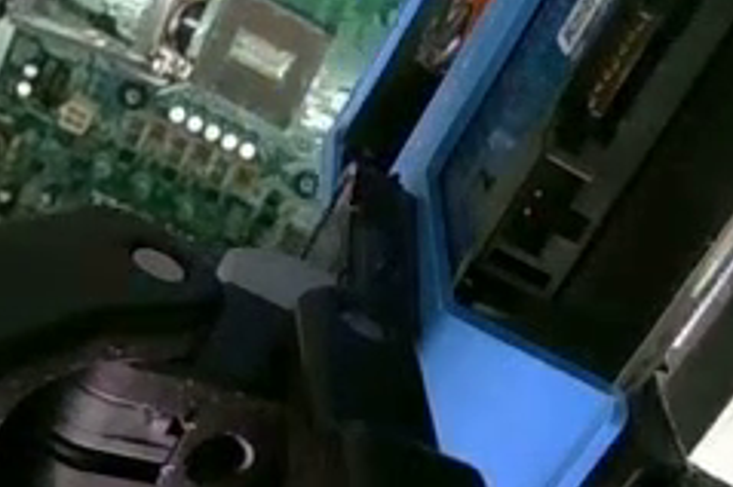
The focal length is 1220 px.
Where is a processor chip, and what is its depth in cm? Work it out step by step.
Position in the image: (262, 56)
Edges: (209, 30), (310, 81)
Span in pixels = sqrt((310 - 209)^2 + (81 - 30)^2) = 113 px
Real span ≈ 4.2 cm
Depth = focal length * real span / span in pixels = 1220 * 4.2 / 113 = 45.3 cm
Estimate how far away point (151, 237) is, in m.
0.110
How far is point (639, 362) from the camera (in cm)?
13.7
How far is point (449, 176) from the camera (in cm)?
15.3
